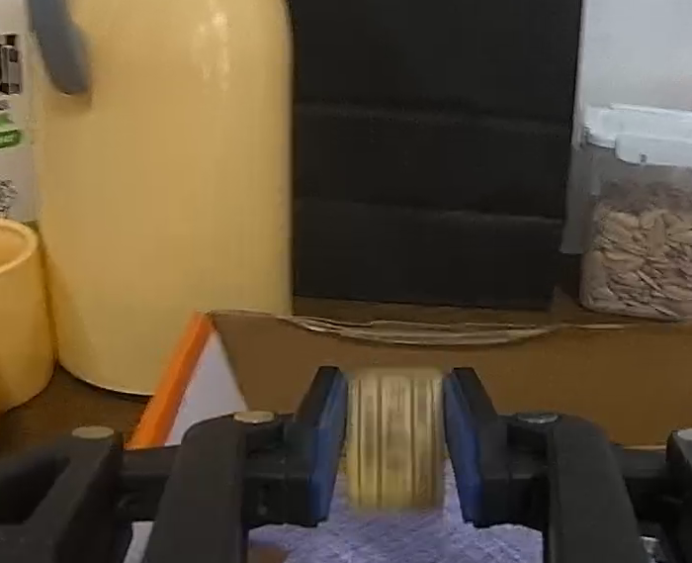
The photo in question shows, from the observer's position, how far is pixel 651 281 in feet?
1.482

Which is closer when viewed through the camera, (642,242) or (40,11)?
(40,11)

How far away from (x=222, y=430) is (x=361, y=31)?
1.248ft

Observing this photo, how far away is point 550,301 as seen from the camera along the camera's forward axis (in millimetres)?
478

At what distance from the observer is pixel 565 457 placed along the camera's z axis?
9.0 centimetres

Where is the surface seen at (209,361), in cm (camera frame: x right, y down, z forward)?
(-5.5, 3.2, 29.0)

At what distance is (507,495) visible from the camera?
9.6 cm

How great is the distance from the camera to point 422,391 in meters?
0.131

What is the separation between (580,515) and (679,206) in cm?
40.6

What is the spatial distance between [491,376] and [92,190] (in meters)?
0.200

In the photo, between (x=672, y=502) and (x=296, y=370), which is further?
(x=296, y=370)

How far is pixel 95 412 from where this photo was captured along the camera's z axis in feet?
1.168

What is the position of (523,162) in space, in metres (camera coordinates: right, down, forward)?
(0.111, -0.073, 0.448)

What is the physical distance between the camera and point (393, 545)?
7.47 inches

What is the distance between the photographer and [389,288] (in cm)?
48.9

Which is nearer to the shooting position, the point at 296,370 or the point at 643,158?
the point at 296,370

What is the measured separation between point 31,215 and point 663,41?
1.583 feet

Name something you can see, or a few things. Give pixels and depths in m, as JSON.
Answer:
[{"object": "open cardboard box", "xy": [541, 367], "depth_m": 0.312}, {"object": "seed container", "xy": [658, 223], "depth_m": 0.436}, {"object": "yellow thermos jug", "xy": [166, 134], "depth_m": 0.324}, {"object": "black paper bag", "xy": [431, 56], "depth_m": 0.434}, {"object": "gold tape roll", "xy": [393, 436], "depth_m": 0.128}]
